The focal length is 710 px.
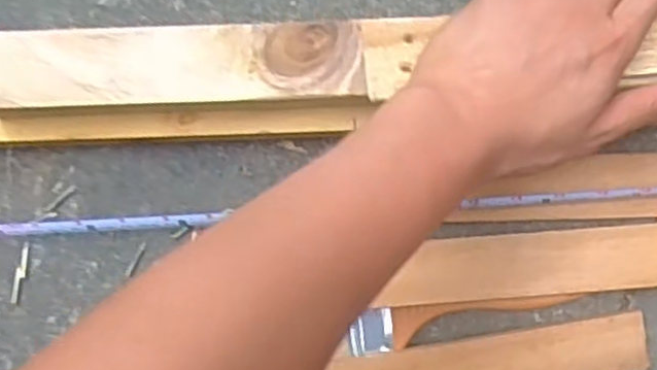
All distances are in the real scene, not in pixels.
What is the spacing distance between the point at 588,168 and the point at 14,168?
1.193ft

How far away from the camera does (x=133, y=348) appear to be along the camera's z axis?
0.187 m

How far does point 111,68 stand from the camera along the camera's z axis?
0.417 m

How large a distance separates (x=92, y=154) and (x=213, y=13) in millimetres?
118

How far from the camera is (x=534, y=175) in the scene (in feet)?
1.365

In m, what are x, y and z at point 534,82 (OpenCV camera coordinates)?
(0.095, -0.048, 0.320)

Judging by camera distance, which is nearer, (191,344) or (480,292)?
(191,344)

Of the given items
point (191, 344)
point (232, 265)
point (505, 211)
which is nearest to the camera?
point (191, 344)

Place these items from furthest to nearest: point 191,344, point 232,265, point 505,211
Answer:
point 505,211 → point 232,265 → point 191,344

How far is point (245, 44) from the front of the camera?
1.312 feet

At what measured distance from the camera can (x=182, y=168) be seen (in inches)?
19.03

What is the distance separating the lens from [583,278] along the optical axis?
0.403m

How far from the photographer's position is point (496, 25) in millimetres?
333

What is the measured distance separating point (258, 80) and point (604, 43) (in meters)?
0.181

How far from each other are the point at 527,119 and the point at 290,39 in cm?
13.9

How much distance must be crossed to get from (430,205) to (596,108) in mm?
107

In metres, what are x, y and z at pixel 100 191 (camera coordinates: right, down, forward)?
(-0.140, 0.006, 0.499)

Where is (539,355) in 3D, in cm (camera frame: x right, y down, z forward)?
(12.7, 10.3, 40.9)

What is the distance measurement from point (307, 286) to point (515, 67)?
6.35 inches

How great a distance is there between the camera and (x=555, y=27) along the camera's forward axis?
325 millimetres

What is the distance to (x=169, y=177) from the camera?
485 mm
